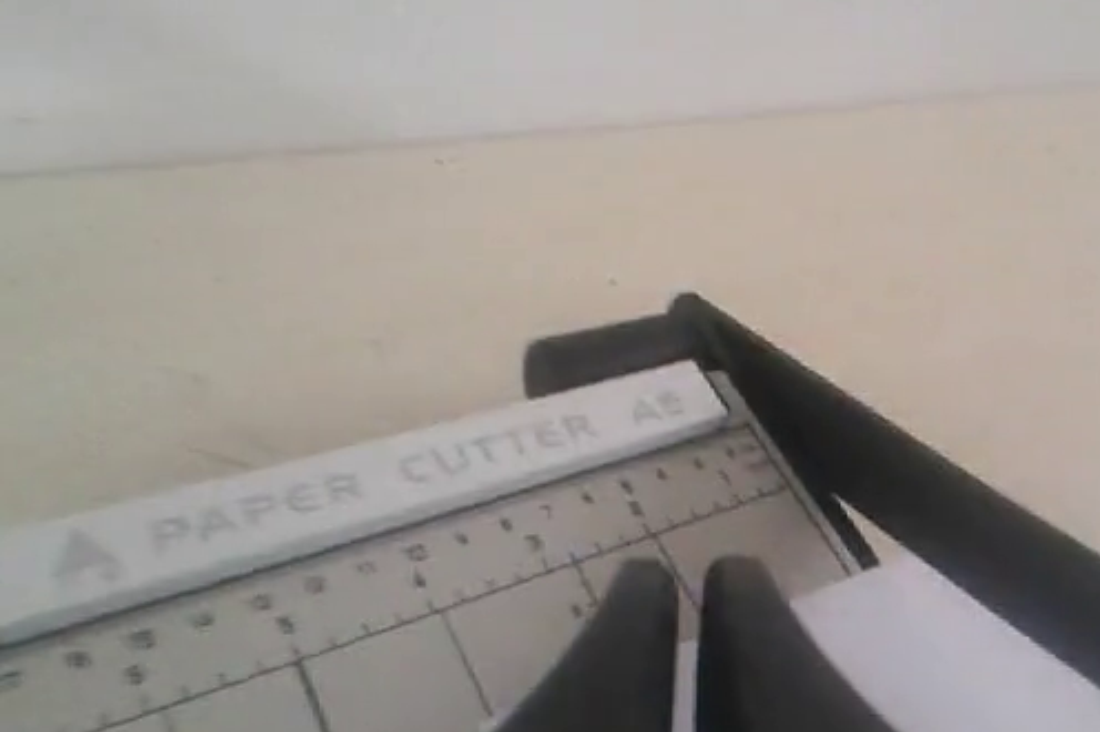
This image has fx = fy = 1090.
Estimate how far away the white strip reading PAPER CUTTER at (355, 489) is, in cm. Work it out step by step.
Physical size ≈ 1.8 cm
Opposite edges: (345, 449), (367, 537)
Size in pixels = √((367 − 345)² + (537 − 449)²) = 91 px
Depth = focal length × physical size / size in pixels = 1090 × 1.8 / 91 = 21.6 cm
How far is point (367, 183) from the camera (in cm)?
33.9
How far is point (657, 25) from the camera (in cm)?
37.1
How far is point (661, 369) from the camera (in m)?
0.258
